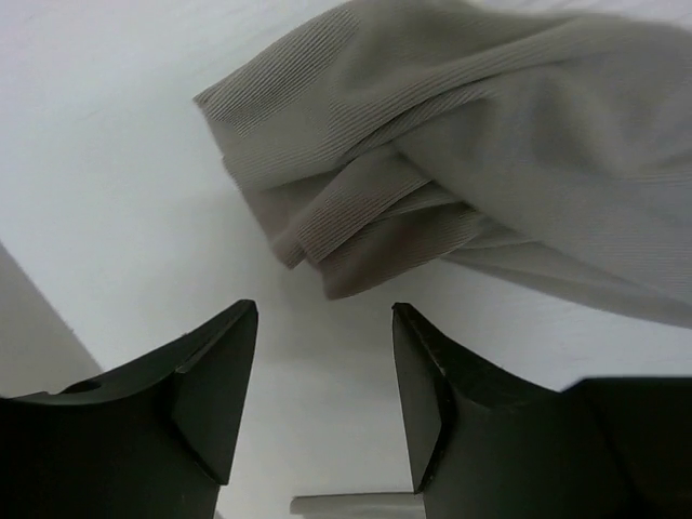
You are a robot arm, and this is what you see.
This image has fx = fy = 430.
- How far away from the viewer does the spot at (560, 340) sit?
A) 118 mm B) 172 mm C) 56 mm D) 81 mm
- B
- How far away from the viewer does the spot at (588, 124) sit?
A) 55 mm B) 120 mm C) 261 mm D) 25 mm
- B
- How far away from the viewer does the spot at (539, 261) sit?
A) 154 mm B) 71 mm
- A
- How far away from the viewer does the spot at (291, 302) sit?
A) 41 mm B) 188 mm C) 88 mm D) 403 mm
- B
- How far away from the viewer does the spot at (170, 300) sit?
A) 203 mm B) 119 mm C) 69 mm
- A
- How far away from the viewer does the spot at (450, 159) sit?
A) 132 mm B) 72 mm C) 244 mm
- A
